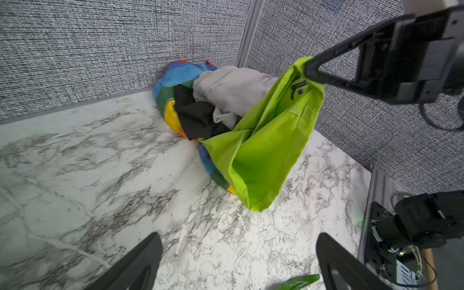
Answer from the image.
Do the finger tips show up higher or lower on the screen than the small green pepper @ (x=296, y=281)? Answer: higher
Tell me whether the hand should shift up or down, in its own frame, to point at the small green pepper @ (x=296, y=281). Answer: down
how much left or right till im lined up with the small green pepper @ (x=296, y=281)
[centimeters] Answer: right 11.0 centimeters
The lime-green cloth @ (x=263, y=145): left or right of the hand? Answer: right
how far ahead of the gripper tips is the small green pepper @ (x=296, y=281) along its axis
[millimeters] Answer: about 106 millimeters
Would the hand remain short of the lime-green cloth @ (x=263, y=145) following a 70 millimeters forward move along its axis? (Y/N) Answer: Y
